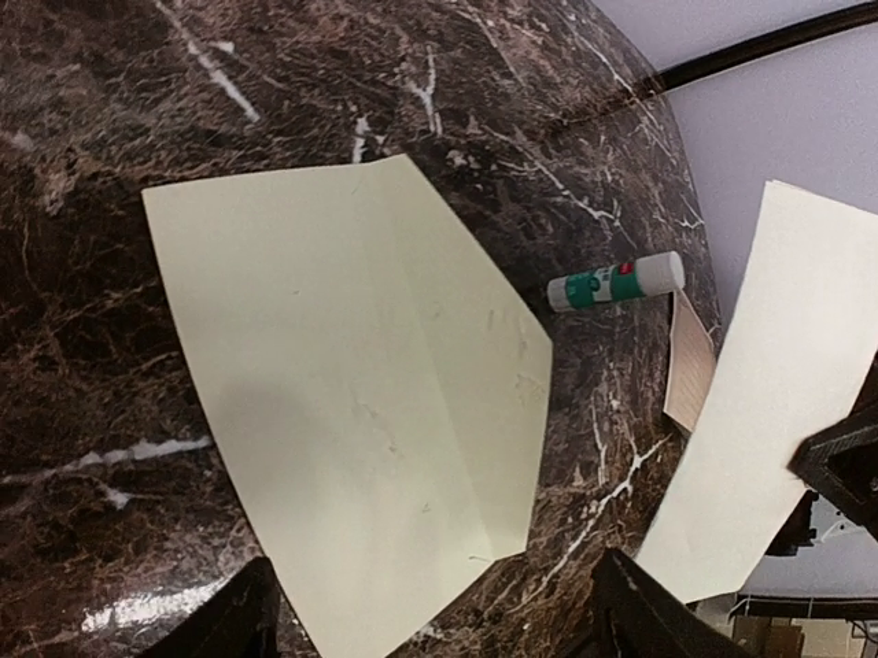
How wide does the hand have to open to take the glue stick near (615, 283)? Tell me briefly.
Approximately 2.1 centimetres.
